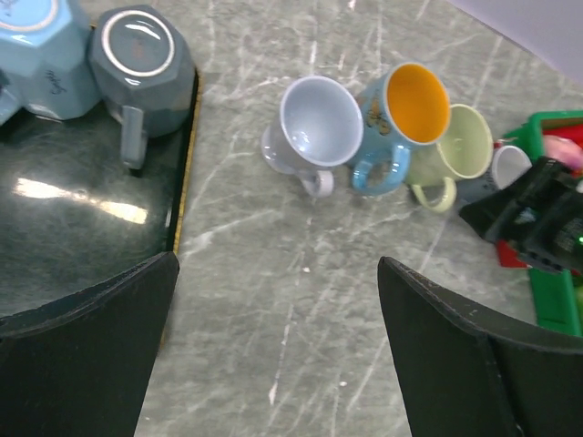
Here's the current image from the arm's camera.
<question>From the viewpoint of this shot, is the light blue mug @ [36, 46] under 0.4 metres away?</question>
<answer>yes</answer>
<question>What's the distance from my viewpoint to the grey mug @ [141, 55]? A rough figure will do.</question>
<answer>0.25 metres</answer>
<question>which one closer to camera, the dark tray @ [74, 228] or the surface at [256, 154]?</question>
<answer>the dark tray @ [74, 228]</answer>
<question>I'm checking: the lavender-white mug @ [319, 119] further than 0.3 metres from the camera?</question>
<answer>yes</answer>
<question>Given the green mug @ [465, 140] and the surface at [173, 358], return the one closer to the camera.</question>
<answer>the surface at [173, 358]</answer>
